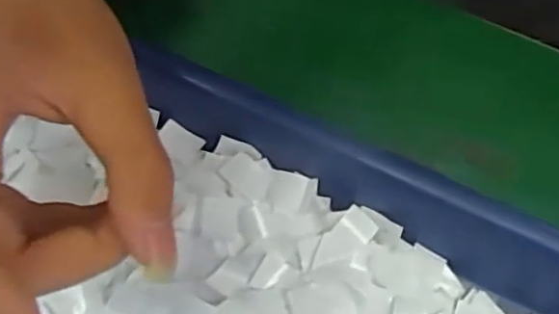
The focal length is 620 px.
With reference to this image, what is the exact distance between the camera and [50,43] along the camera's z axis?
180 millimetres

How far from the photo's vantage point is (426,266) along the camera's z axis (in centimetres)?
26.8

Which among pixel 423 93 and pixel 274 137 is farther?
pixel 423 93

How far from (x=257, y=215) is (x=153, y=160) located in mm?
92

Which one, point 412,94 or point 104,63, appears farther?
point 412,94

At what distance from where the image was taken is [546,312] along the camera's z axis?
0.268m

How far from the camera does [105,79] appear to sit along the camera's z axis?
18.8 centimetres

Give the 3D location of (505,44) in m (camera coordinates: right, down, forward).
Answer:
(0.116, -0.058, 0.310)

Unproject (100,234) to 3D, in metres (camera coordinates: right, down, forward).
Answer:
(-0.053, 0.023, 0.187)

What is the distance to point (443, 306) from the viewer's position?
26.6cm

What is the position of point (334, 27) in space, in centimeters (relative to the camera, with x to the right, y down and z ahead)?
(3.0, -6.9, 32.4)

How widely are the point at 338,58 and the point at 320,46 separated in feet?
0.038

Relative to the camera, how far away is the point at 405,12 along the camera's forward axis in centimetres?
32.2

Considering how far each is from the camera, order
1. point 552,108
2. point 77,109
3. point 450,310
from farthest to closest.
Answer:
point 552,108 → point 450,310 → point 77,109

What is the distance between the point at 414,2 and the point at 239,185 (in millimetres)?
139

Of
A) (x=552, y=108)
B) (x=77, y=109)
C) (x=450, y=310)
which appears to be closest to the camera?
(x=77, y=109)

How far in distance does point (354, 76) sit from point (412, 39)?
0.120 ft

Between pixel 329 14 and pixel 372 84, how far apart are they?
44mm

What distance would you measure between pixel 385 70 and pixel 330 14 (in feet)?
0.139

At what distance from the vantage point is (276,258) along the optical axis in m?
0.267

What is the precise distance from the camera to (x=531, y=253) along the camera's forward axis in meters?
0.275

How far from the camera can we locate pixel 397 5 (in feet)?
1.054

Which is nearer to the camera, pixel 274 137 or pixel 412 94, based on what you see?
pixel 274 137
